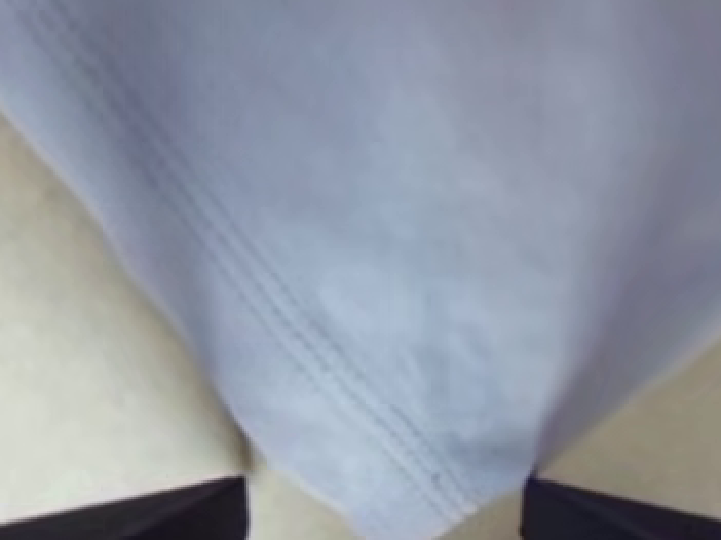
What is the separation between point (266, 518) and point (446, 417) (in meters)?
0.039

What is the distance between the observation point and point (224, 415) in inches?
4.56

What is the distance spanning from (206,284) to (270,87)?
0.103ft

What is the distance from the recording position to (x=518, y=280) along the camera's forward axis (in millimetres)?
111

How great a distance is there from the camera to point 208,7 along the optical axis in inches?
3.57

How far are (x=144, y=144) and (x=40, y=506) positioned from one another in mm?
73

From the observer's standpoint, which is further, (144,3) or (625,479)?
(625,479)

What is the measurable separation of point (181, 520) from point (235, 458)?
3.8 cm

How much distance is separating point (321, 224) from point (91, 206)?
0.035 m

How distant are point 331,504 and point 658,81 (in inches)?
3.62

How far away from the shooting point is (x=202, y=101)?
0.096 meters

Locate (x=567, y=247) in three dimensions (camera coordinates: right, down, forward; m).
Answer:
(0.033, -0.004, 0.109)

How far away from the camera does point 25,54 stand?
90mm

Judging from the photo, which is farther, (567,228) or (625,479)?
(625,479)

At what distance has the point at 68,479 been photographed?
0.118 m

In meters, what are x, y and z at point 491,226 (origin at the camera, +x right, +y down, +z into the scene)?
(0.020, -0.007, 0.107)

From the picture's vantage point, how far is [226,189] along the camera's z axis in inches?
3.98

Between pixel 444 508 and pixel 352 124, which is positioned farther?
pixel 444 508

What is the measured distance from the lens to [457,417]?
0.394 ft

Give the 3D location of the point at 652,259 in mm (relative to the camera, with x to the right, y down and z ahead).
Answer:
(48, -2, 112)

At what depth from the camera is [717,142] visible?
10.4cm
